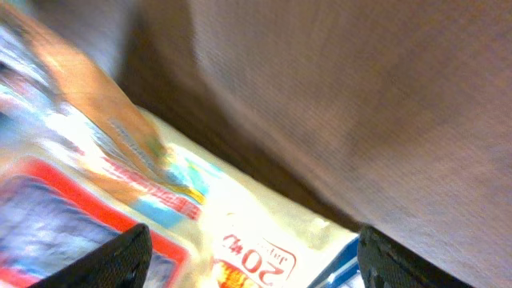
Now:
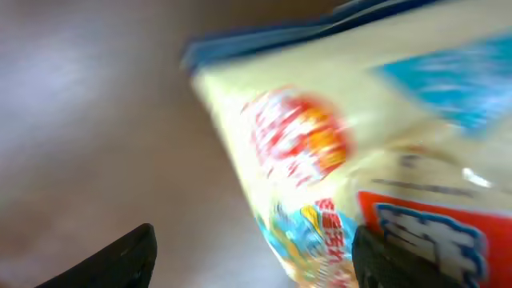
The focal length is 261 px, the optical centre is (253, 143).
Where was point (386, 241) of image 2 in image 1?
on the gripper
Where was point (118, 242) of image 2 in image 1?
on the gripper
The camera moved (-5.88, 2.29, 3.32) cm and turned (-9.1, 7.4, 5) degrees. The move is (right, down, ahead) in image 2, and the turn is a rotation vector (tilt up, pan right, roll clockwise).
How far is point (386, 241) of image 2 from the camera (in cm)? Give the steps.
Match in image 1: it moves with the camera, so can't triangulate
Estimated depth ≈ 8.0 cm
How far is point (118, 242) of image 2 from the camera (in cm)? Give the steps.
Match in image 1: it moves with the camera, so can't triangulate
Estimated depth ≈ 7.5 cm
